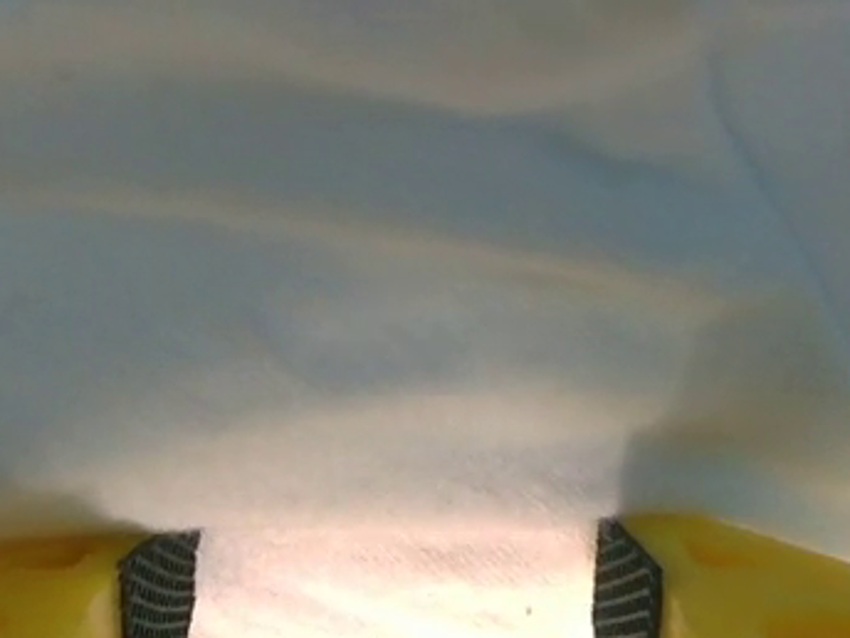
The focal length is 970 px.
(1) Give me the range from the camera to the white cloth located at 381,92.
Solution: ~66 mm
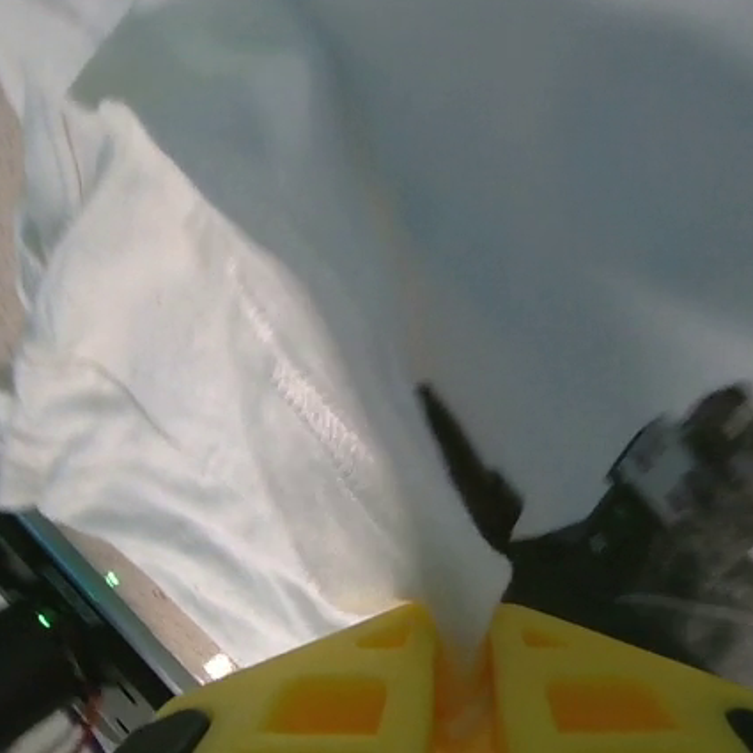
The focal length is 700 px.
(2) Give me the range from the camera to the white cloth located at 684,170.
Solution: ~109 mm
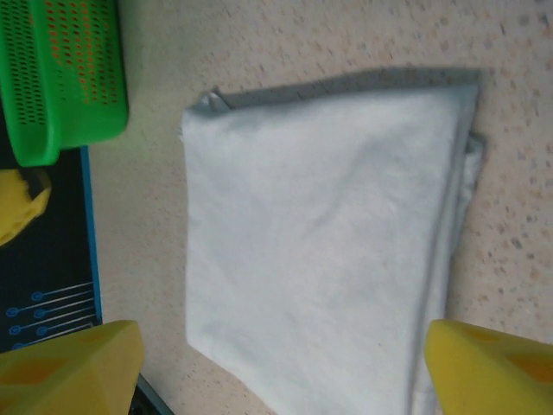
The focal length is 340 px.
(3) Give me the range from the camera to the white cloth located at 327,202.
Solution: ~206 mm
